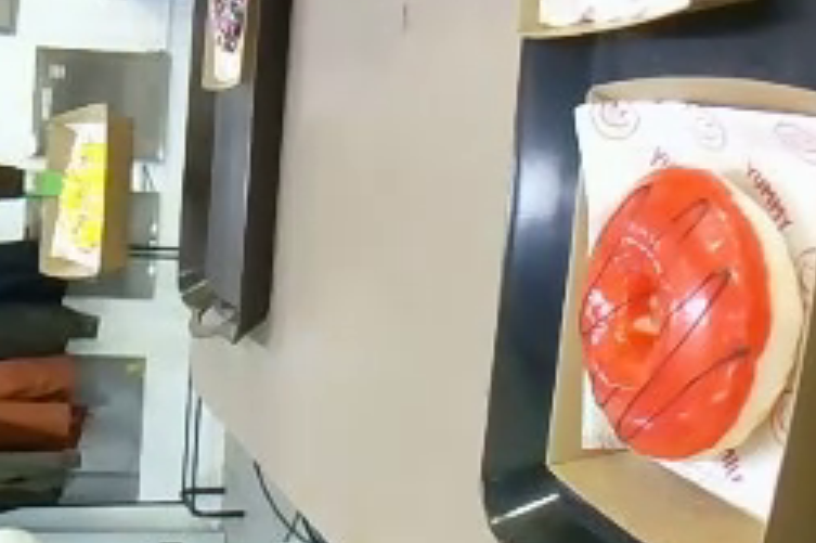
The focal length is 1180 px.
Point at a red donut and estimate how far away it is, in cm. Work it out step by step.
Pixel: (694, 310)
Edge pixels: (690, 170), (690, 456)
Span in pixels = 456 - 170 = 286 px
Physical span ~ 9.0 cm
Depth = focal length * physical span / span in pixels = 1180 * 9.0 / 286 = 37.1 cm
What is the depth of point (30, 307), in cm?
421.9
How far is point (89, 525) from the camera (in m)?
4.52
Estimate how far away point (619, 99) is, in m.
0.39
